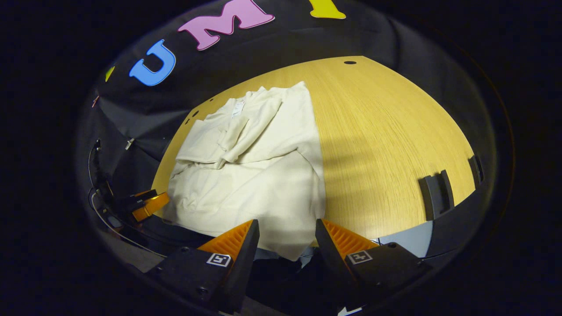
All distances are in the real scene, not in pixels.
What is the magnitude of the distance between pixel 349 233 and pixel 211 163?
1.036ft

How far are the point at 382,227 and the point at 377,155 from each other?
0.124 meters

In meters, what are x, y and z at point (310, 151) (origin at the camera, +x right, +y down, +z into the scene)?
(0.045, -0.018, 0.217)

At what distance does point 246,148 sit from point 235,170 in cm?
5.7

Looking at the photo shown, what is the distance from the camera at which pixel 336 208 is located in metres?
0.172

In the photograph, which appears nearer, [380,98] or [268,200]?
[268,200]

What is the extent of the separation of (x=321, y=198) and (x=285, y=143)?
5.19 inches

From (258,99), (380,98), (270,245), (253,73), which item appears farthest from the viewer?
(253,73)

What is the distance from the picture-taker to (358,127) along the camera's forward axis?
0.228 meters

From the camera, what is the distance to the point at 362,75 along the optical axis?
323mm

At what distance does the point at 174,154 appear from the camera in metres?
0.491

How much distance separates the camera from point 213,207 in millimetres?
243

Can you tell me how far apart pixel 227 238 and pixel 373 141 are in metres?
0.256

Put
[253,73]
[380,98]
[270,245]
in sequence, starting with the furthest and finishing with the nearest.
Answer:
[253,73], [380,98], [270,245]

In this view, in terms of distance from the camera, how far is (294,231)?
0.169 meters

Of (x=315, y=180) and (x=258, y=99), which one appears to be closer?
(x=315, y=180)

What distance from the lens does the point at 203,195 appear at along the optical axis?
10.37 inches

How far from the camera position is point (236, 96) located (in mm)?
547

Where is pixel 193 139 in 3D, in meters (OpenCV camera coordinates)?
(-0.260, -0.073, 0.353)

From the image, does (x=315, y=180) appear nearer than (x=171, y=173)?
Yes

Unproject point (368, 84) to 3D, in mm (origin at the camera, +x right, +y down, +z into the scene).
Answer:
(247, -249, 288)

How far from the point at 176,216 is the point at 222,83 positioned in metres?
0.747

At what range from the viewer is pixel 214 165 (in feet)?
0.998
